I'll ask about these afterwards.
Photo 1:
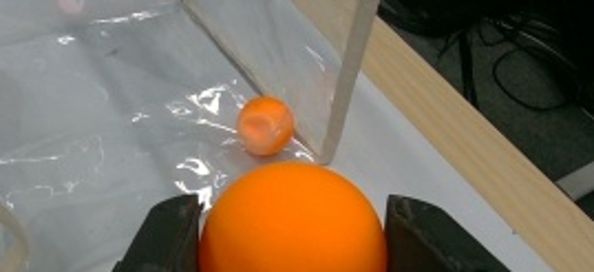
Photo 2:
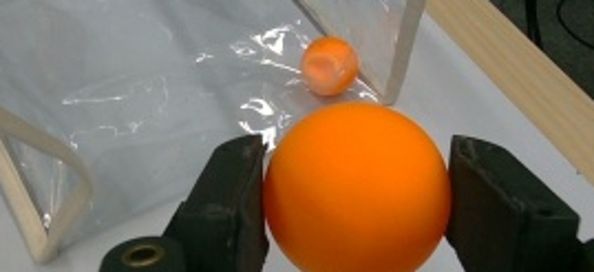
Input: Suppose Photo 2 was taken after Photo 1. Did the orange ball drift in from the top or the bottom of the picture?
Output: the bottom
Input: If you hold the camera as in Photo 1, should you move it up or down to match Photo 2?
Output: down
